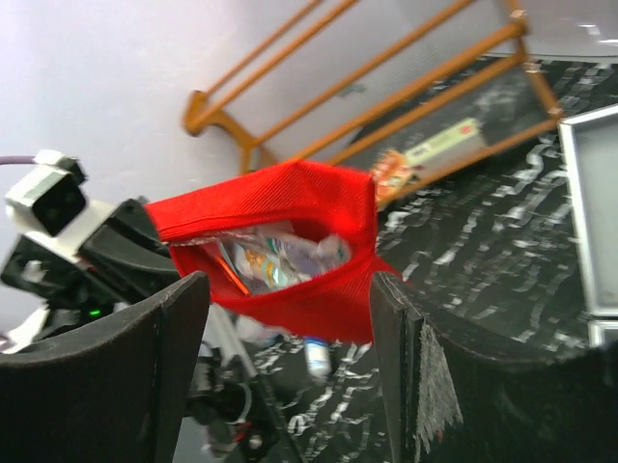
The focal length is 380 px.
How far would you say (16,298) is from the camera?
0.681 m

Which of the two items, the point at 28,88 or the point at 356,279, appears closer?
the point at 356,279

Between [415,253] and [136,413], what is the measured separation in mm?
535

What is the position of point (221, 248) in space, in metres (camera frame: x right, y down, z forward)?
(-0.056, 0.008, 0.241)

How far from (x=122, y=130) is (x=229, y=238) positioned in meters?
0.553

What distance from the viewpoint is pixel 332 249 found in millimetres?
188

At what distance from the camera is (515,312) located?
44.4cm

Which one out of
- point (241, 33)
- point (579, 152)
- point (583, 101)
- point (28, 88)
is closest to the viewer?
point (579, 152)

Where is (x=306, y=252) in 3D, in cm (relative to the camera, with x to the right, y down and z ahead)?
(-0.2, 0.9, 20.1)

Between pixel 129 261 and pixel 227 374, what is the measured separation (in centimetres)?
45.0

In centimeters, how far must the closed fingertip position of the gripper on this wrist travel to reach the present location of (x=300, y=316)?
5.4

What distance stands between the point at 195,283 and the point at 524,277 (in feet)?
1.466

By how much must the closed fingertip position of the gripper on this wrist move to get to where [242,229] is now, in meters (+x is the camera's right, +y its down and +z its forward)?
(-0.029, -0.020, 0.060)

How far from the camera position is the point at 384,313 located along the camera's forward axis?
0.396 feet

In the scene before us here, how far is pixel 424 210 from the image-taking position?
607 millimetres

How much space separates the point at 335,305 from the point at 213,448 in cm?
59.4

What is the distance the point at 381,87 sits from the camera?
616 mm

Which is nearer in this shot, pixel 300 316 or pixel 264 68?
pixel 300 316

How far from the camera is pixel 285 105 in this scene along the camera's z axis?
30.04 inches

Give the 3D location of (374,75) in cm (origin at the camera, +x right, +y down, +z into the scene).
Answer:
(10.5, -26.1, 61.9)

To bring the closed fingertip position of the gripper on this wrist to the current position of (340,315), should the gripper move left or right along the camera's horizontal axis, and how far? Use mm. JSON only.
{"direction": "right", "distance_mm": 23}

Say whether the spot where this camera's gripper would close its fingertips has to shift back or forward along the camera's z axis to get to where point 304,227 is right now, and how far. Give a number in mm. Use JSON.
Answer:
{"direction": "forward", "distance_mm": 45}

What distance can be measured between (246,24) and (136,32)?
7.42 inches

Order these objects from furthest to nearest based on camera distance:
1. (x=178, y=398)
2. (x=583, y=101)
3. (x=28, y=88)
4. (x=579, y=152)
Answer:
(x=28, y=88)
(x=583, y=101)
(x=579, y=152)
(x=178, y=398)

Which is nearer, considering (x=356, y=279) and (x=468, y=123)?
(x=356, y=279)

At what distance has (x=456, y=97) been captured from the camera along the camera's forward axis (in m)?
0.651

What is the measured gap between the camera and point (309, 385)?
58.4 cm
